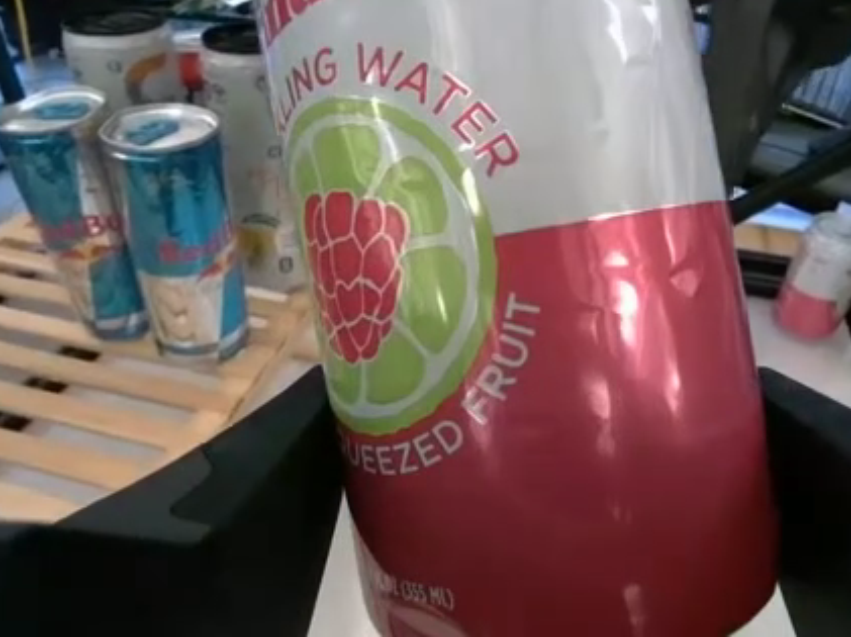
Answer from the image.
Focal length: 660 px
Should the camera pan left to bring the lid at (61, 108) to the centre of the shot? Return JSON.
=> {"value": "yes"}
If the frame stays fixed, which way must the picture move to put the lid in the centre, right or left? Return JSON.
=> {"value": "right"}
